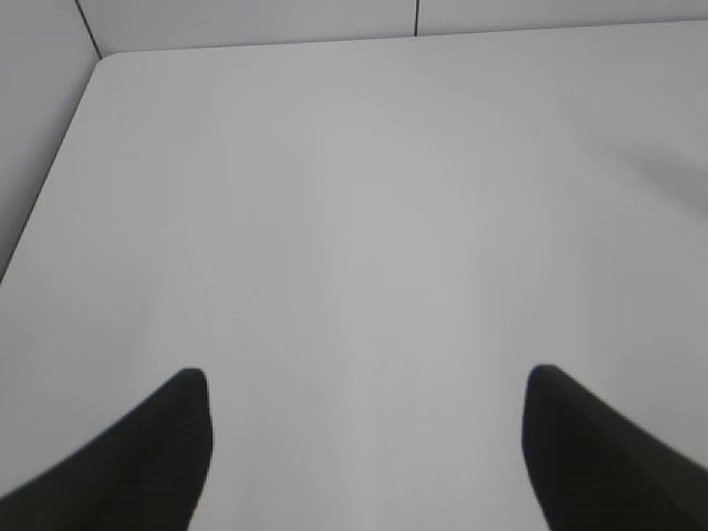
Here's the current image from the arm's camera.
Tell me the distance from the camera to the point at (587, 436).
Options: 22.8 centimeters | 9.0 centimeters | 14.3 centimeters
9.0 centimeters
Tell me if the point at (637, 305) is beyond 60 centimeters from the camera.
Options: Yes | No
No
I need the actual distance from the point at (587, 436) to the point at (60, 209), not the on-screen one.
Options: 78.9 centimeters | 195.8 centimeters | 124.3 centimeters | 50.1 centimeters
50.1 centimeters
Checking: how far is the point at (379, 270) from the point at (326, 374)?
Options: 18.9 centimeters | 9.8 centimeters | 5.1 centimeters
9.8 centimeters
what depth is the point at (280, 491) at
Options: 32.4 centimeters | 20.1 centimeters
32.4 centimeters
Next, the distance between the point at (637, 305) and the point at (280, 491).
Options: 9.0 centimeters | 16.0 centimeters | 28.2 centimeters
28.2 centimeters
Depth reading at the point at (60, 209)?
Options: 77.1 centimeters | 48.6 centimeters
48.6 centimeters
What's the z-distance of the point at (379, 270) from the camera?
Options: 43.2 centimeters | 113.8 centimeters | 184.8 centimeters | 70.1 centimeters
43.2 centimeters
